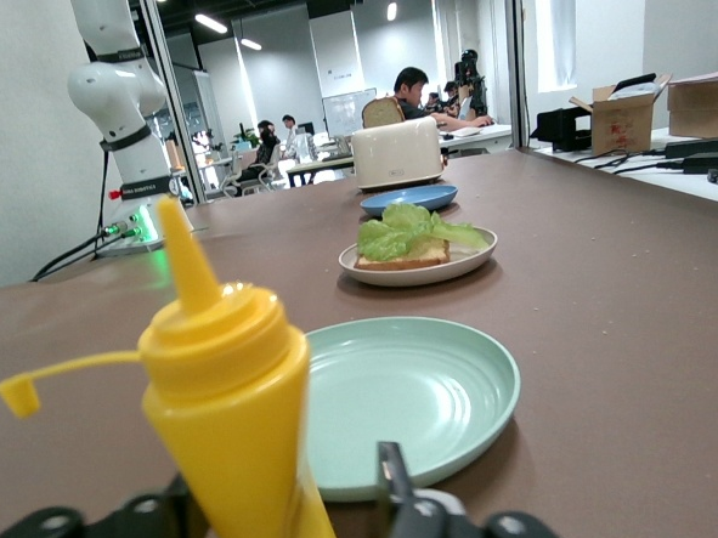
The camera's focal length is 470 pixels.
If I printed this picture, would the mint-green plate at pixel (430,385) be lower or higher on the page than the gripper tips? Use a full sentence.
In the picture, the mint-green plate at pixel (430,385) appears higher than the gripper tips.
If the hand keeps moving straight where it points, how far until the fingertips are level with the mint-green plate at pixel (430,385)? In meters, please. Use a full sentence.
Ignoring sideways offset, the mint-green plate at pixel (430,385) is ahead of the fingertips along the gripper's axis by 0.159 meters.
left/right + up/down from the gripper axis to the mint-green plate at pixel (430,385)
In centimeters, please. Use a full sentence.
To center the mint-green plate at pixel (430,385) on the tool axis, the gripper moves 8.0 centimeters right and 2.3 centimeters down.
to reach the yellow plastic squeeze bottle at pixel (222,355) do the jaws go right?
No.
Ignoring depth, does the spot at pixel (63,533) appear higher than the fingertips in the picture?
No.
